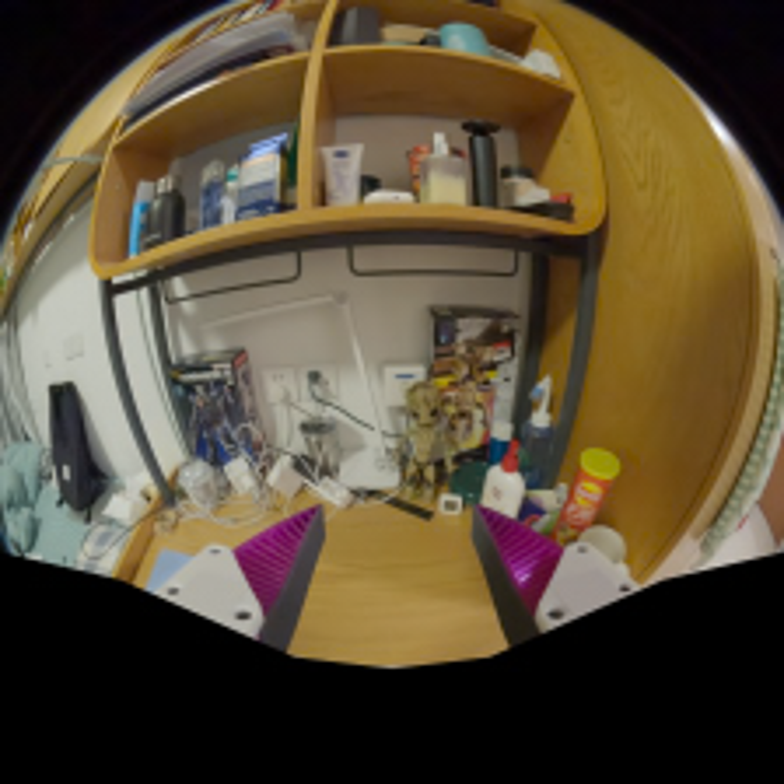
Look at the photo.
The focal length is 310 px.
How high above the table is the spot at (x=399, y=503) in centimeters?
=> Relative to the table, the height of the spot at (x=399, y=503) is 0.0 centimeters.
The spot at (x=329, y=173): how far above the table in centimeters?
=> The spot at (x=329, y=173) is 60.9 centimeters above the table.
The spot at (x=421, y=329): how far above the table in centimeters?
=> Measured up from the table, the spot at (x=421, y=329) is at 31.8 centimeters.
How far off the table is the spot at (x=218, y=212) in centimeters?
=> The spot at (x=218, y=212) is 58.3 centimeters above the table.
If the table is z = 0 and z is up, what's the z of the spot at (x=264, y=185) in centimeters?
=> The spot at (x=264, y=185) is 59.6 centimeters above the table.
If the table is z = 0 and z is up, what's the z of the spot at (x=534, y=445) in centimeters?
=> Measured up from the table, the spot at (x=534, y=445) is at 12.4 centimeters.
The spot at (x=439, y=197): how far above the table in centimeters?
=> The spot at (x=439, y=197) is 55.4 centimeters above the table.
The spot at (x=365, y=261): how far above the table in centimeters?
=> Relative to the table, the height of the spot at (x=365, y=261) is 47.0 centimeters.
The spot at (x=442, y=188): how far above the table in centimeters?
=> Relative to the table, the height of the spot at (x=442, y=188) is 56.7 centimeters.
